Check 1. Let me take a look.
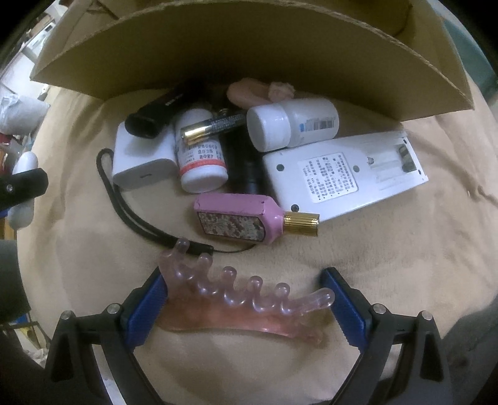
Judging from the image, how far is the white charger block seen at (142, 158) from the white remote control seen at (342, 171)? 4.5 inches.
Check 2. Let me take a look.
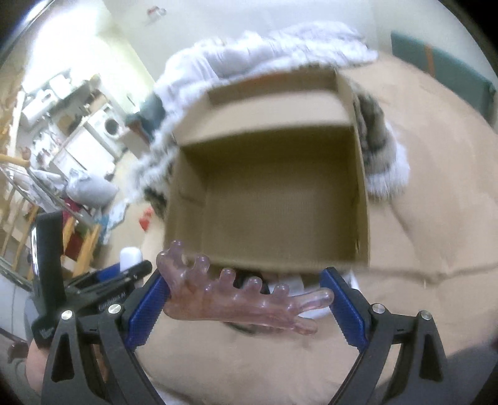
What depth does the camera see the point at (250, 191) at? 14.7 inches.
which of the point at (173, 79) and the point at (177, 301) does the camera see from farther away The point at (173, 79).
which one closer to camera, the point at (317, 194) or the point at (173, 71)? The point at (317, 194).
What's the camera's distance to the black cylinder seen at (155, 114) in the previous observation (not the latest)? 3.4 inches.
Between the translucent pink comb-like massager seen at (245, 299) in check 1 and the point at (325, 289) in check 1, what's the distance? 1.7 inches.
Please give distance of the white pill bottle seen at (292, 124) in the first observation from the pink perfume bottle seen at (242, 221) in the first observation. 2.2 inches.
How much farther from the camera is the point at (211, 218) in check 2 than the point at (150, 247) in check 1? 11.4 inches.
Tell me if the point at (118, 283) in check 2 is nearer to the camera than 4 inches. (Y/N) N.
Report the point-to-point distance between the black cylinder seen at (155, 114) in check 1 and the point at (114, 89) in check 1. 3.9 inches.
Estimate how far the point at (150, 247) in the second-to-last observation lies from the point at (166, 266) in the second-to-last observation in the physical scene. 0.7 inches.
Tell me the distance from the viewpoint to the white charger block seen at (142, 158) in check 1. 3.8 inches.
